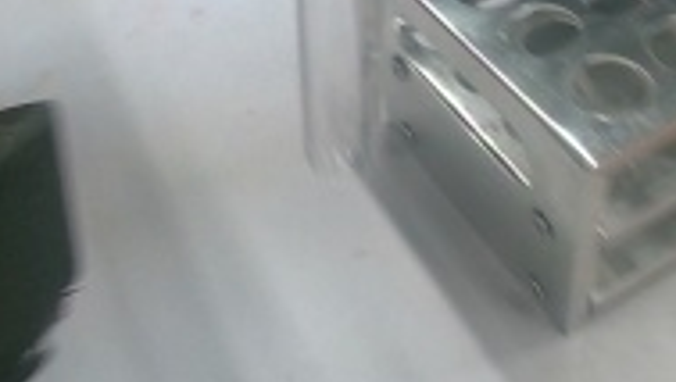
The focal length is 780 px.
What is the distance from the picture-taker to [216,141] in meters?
0.28

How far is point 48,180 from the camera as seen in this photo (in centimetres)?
8.7

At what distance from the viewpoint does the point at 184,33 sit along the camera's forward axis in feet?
1.06

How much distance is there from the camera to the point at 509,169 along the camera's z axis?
0.637ft

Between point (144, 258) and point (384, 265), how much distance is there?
77mm

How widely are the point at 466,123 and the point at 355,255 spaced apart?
0.06 meters

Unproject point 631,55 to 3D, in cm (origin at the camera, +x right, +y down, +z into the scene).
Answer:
(6.7, -3.1, 17.3)

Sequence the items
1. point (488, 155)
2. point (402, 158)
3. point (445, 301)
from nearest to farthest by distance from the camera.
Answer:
1. point (488, 155)
2. point (445, 301)
3. point (402, 158)

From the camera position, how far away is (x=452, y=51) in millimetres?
192

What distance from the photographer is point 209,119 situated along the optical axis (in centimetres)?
28.7

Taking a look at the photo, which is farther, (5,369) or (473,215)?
(473,215)

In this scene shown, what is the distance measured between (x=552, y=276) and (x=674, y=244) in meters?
0.04

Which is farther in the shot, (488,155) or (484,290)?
(484,290)

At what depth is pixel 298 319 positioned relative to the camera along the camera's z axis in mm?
230

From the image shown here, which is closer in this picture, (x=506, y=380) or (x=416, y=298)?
(x=506, y=380)

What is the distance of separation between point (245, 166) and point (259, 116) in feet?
0.08

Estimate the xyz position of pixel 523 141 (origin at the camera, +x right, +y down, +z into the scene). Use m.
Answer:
(0.043, -0.012, 0.179)

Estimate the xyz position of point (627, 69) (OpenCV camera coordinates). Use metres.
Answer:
(0.066, -0.028, 0.171)

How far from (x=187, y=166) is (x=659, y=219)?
15.6cm

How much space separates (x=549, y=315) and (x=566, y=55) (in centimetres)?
7.7

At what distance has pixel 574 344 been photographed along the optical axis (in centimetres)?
21.0

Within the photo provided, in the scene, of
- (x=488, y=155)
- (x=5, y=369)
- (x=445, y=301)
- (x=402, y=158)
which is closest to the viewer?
(x=5, y=369)

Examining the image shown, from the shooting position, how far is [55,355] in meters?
0.23
